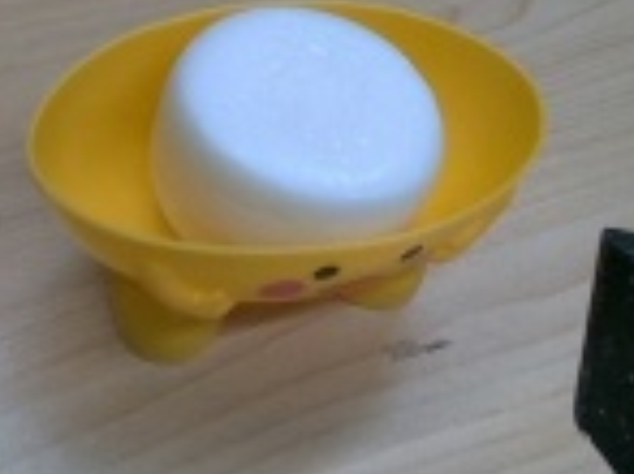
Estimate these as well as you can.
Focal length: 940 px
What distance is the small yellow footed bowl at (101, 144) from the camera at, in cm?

21.7 cm

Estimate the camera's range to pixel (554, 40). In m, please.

0.354 m

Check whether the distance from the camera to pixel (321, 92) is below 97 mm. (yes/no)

no

